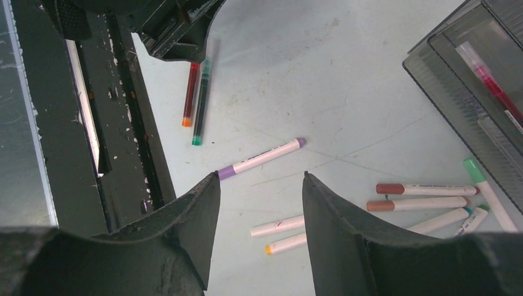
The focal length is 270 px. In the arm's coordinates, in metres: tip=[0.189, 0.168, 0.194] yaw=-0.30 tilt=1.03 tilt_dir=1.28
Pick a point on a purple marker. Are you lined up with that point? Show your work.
Purple marker: pixel (266, 156)
Going straight down, the gripper lands at: (263, 181)
Gap right in the picture ~ 0.003 m
Gap up in the picture ~ 0.029 m
Picture right, in the arm's axes = (cos(yaw), sin(yaw)) = (cos(-0.30), sin(-0.30)) = (0.955, -0.296)
Picture up, in the arm's axes = (-sin(yaw), cos(yaw)) = (0.296, 0.955)
Move = gap right * picture right + gap up * picture up = 0.003 * (0.955, -0.296) + 0.029 * (0.296, 0.955) = (0.011, 0.027) m
Target = tip + move = (0.189, 0.168) + (0.011, 0.027) = (0.200, 0.195) m
Length of the move = sqrt(0.011**2 + 0.027**2) = 0.029 m
Lined up (within 0.02 m)? 0.029 >= 0.02, so no
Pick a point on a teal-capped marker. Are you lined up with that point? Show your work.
Teal-capped marker: pixel (473, 168)
Going straight down, the gripper lands at: (263, 181)
Gap right in the picture ~ 0.261 m
Gap up in the picture ~ 0.015 m
Picture right, in the arm's axes = (cos(yaw), sin(yaw)) = (cos(-0.30), sin(-0.30)) = (0.955, -0.296)
Picture up, in the arm's axes = (-sin(yaw), cos(yaw)) = (0.296, 0.955)
Move = gap right * picture right + gap up * picture up = 0.261 * (0.955, -0.296) + 0.015 * (0.296, 0.955) = (0.254, -0.063) m
Target = tip + move = (0.189, 0.168) + (0.254, -0.063) = (0.443, 0.105) m
Length of the move = sqrt(0.254**2 + (-0.063)**2) = 0.262 m
Lined up (within 0.02 m)? 0.262 >= 0.02, so no
